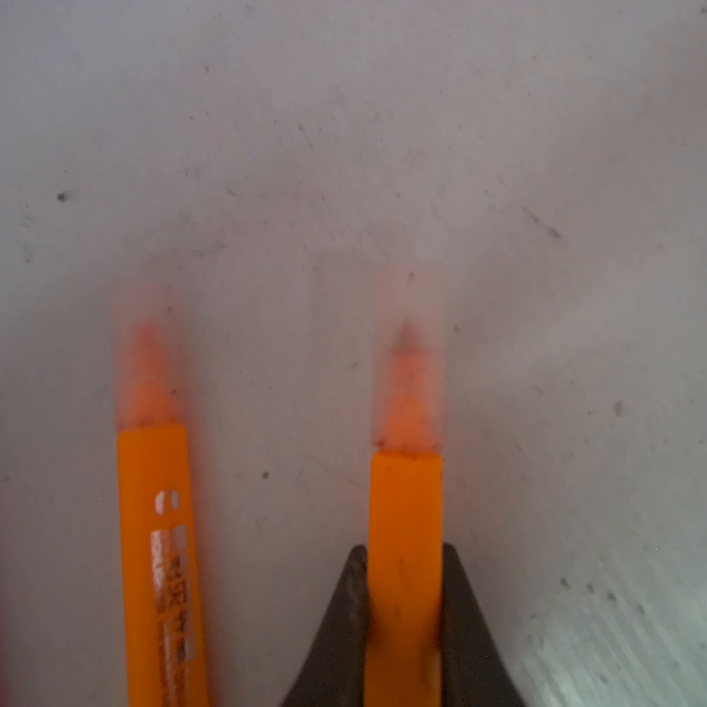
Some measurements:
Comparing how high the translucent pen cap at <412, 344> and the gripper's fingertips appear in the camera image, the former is higher.
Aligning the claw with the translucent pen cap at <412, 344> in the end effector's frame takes 0.5 centimetres right and 4.0 centimetres up.
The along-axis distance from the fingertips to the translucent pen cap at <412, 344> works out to 3.5 centimetres.
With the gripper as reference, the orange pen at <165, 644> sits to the left.
